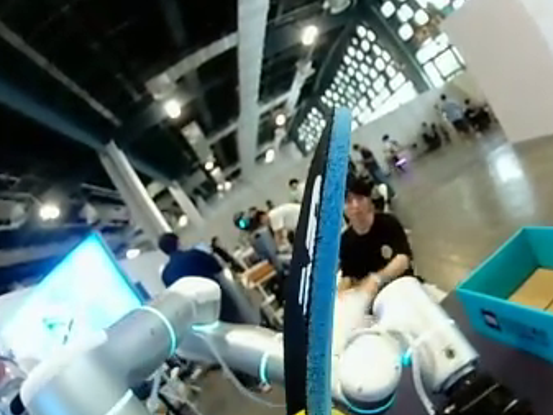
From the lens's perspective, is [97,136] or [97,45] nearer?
[97,45]

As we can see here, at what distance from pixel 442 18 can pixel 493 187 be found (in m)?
3.831

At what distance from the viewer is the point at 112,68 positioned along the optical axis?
4.946m

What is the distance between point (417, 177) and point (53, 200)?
23.695 feet

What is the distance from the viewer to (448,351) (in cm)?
41.7

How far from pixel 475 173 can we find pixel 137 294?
5.523 meters

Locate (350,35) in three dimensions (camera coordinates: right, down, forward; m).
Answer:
(1.576, -4.220, 7.453)

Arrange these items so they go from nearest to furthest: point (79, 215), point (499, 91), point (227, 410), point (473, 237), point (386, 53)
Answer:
point (227, 410) → point (473, 237) → point (499, 91) → point (79, 215) → point (386, 53)

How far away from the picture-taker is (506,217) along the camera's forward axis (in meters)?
3.093

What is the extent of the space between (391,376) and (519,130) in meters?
6.489

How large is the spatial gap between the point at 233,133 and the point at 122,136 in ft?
8.503

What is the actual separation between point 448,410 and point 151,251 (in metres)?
6.429

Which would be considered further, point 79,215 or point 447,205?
point 79,215

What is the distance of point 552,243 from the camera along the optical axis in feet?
2.245

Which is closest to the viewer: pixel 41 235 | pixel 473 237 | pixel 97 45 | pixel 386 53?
pixel 473 237

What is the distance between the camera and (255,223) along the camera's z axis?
12.283 feet

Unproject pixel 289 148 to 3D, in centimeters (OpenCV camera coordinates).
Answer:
(27.5, -135.3, 781.2)

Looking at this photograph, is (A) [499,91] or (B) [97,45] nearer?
(B) [97,45]

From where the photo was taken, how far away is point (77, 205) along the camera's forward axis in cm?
630.2

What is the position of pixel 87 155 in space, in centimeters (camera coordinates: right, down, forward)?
(-369.3, -120.5, 605.7)

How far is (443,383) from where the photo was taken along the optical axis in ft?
1.314

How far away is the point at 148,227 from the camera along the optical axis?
21.011ft

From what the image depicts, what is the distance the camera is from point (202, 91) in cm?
689.0
